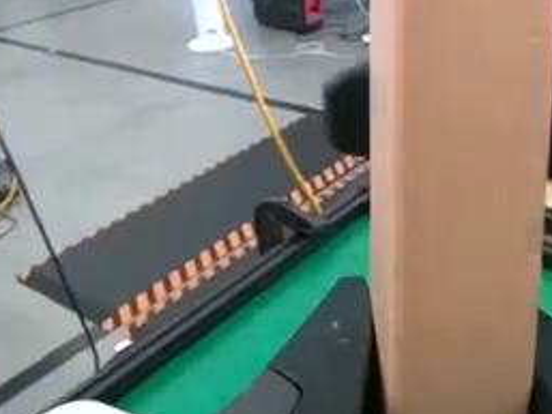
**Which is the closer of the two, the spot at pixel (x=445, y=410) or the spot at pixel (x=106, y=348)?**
The spot at pixel (x=445, y=410)

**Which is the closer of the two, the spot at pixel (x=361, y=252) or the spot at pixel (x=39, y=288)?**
The spot at pixel (x=361, y=252)

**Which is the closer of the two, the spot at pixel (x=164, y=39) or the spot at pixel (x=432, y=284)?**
The spot at pixel (x=432, y=284)

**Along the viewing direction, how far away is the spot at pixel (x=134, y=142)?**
3.20 m

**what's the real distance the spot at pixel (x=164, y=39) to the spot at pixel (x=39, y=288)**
2.46 m

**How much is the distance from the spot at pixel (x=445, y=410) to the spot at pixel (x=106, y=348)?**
2.00 m

